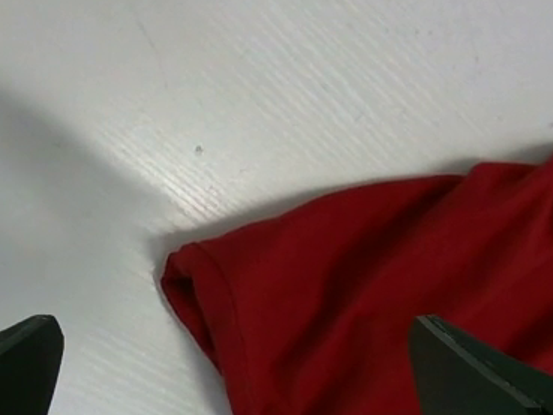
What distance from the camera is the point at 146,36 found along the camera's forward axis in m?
0.231

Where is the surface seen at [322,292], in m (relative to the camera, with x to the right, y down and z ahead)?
(0.021, 0.039, 0.268)

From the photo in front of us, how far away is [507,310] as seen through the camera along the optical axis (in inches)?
12.61

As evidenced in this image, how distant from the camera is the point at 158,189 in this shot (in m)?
0.238

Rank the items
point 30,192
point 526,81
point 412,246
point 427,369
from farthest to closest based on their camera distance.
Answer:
point 526,81
point 412,246
point 30,192
point 427,369

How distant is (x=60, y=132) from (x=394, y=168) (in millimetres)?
154

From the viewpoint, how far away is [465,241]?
0.295 meters

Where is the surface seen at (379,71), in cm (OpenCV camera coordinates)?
(4.7, -6.2, 27.9)

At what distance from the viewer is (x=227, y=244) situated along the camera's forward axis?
0.243m

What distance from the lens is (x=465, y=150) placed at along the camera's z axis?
0.306 meters

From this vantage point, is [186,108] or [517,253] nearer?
[186,108]

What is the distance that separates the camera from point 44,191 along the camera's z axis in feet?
0.719

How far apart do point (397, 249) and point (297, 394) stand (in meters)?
0.083

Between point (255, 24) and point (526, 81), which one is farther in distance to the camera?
point (526, 81)

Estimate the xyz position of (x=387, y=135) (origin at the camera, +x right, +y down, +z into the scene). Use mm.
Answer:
(52, -34, 284)

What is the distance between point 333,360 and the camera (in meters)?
0.272

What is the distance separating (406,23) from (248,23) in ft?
0.263

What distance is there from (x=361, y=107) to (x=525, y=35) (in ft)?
0.348

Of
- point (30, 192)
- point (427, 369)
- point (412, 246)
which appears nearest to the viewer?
point (427, 369)

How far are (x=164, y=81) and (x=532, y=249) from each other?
0.688 feet

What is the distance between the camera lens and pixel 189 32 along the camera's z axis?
238mm

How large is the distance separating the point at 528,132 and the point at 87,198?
23.3 centimetres

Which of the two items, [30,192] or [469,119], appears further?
[469,119]
